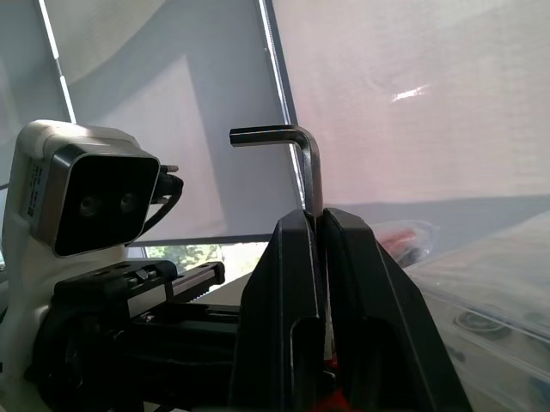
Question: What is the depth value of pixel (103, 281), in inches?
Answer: 4.5 in

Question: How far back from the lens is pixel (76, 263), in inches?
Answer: 5.2 in

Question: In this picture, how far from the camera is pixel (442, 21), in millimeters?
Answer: 676 mm

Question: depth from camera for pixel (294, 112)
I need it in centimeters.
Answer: 102.7 cm

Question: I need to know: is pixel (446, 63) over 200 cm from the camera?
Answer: Nope

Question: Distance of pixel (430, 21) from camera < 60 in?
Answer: Yep

